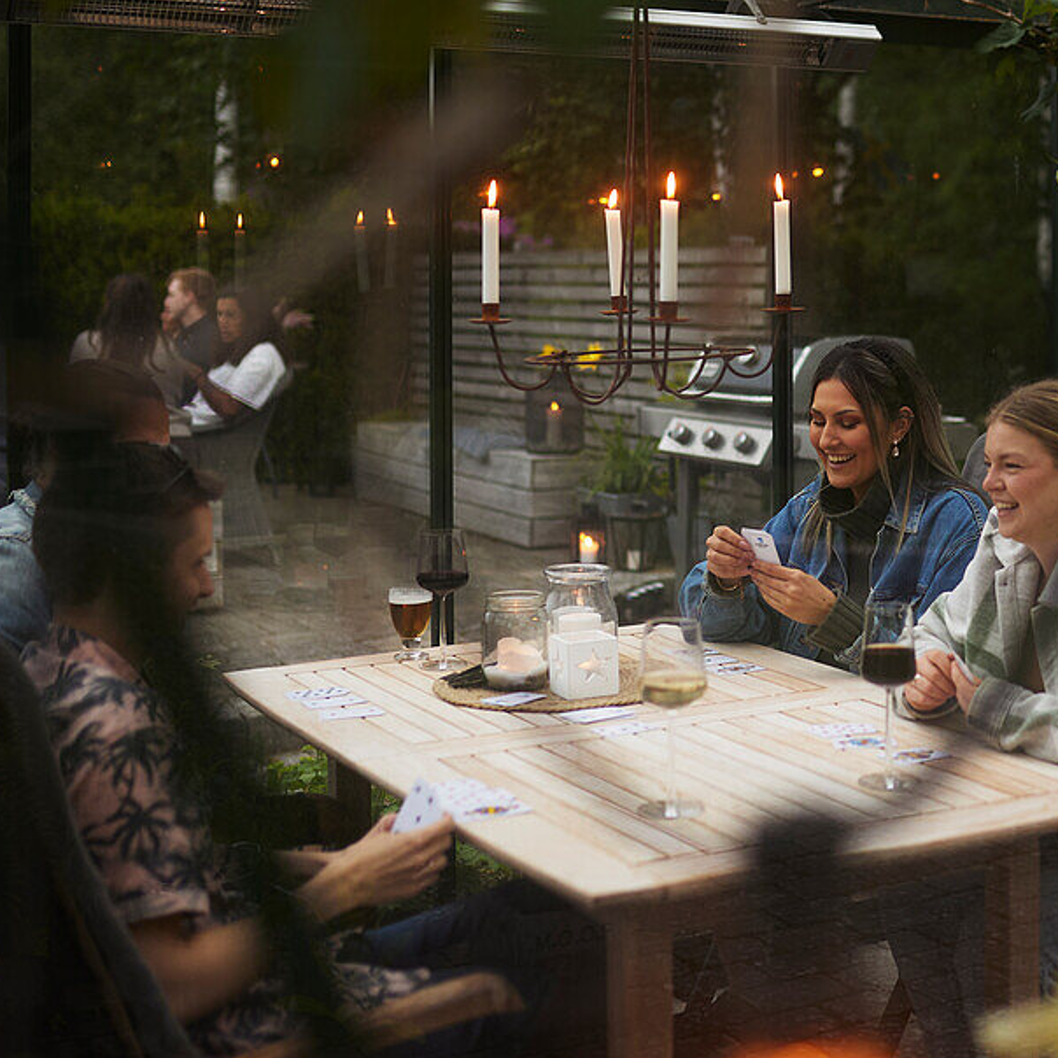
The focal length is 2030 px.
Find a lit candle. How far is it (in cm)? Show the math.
Position in the image: (670, 246)
Endpoints: (670, 174), (670, 302)
Apparent size = 302 - 174 = 128 px
True size ~ 16.4 cm
Distance from the camera = focal length * true size / apparent size = 2030 * 16.4 / 128 = 260.1 cm
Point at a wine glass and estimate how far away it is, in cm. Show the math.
Position in the image: (671, 692)
Endpoints: (671, 617), (671, 818)
Apparent size = 818 - 617 = 201 px
True size ~ 22.7 cm
Distance from the camera = focal length * true size / apparent size = 2030 * 22.7 / 201 = 229.3 cm
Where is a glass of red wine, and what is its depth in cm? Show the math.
Position in the image: (887, 677)
Endpoints: (885, 792), (888, 601)
Apparent size = sqrt((888 - 885)**2 + (792 - 601)**2) = 191 px
True size ~ 22.9 cm
Distance from the camera = focal length * true size / apparent size = 2030 * 22.9 / 191 = 243.4 cm
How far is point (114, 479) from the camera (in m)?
1.30
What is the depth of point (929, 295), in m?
2.76
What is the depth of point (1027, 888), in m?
1.76
